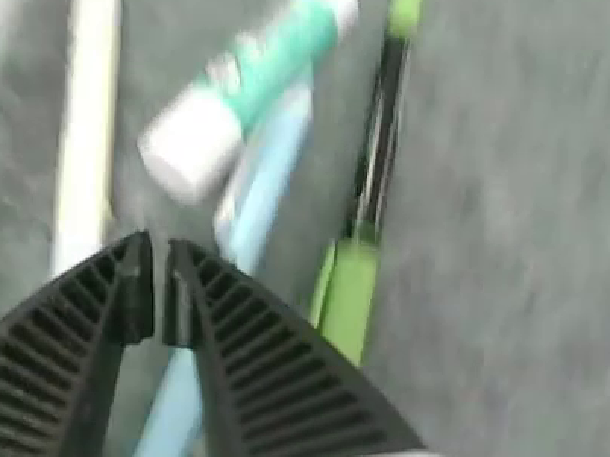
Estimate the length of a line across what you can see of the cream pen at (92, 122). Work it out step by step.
Physical size ≈ 1.4 cm
Endpoints: (62, 120), (114, 124)
Apparent size = √((114 - 62)² + (124 - 120)²) = 52 px
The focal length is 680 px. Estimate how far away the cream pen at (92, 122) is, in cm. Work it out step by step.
Depth = focal length × physical size / apparent size = 680 × 1.4 / 52 = 18.3 cm
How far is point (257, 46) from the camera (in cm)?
19.2
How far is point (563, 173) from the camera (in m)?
0.237
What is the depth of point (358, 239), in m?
0.200
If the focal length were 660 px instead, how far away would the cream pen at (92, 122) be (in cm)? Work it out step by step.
Depth = focal length × physical size / apparent size = 660 × 1.4 / 52 = 17.8 cm
